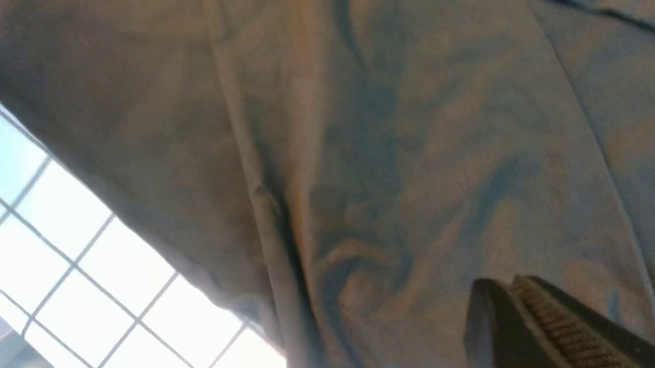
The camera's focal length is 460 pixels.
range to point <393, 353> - 9.9 in
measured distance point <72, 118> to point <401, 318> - 8.5 in
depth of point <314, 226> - 10.0 in
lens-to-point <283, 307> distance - 10.2 in
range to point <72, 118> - 10.5 in
